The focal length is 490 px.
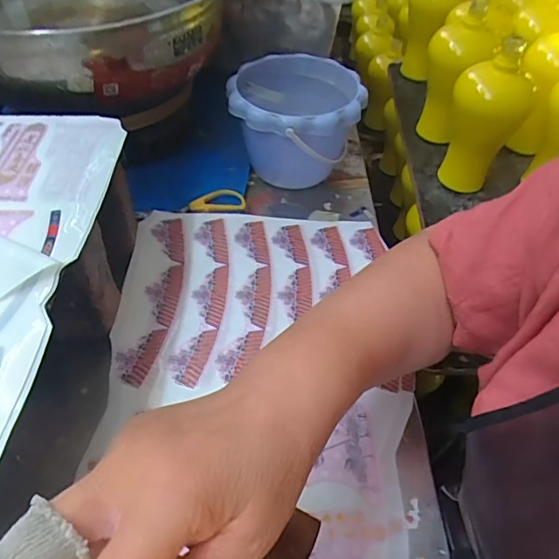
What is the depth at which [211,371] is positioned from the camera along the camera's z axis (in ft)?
1.420

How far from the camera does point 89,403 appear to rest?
1.346ft

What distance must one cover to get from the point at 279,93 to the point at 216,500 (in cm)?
52.5

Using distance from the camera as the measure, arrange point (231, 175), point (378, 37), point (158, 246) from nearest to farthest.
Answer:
1. point (158, 246)
2. point (231, 175)
3. point (378, 37)

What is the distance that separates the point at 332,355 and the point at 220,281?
0.854 feet

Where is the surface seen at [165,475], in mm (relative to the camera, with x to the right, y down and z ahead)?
(-42, 72, 179)

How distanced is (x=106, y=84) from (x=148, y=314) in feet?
0.742

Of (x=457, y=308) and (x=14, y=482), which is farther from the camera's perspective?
(x=14, y=482)

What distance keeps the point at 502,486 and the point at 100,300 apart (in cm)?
32.4

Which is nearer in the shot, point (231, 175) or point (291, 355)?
point (291, 355)

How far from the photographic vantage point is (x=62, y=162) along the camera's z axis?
40.9 centimetres

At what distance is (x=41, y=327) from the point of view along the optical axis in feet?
1.002

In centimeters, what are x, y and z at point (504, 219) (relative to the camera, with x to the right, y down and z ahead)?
(13.5, -3.6, 29.3)

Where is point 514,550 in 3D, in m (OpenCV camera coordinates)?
(0.115, 0.132, 0.238)

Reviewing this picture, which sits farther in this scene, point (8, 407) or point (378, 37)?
point (378, 37)

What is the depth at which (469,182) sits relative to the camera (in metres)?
0.771

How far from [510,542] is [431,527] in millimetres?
126

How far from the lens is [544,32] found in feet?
2.564

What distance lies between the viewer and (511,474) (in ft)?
0.812

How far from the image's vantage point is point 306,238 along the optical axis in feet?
1.810

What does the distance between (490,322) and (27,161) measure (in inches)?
15.04

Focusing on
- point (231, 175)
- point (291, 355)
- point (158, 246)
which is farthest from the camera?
point (231, 175)

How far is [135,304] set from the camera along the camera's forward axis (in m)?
0.475
